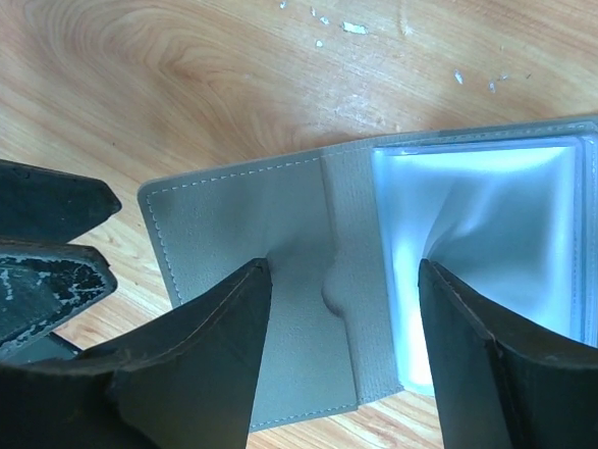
In the approach direction, what's the distance between the fingertips and the card holder near column 299, row 209?
0.7in
On which side, left or right, of the fingers is the card holder near column 299, row 209?
left
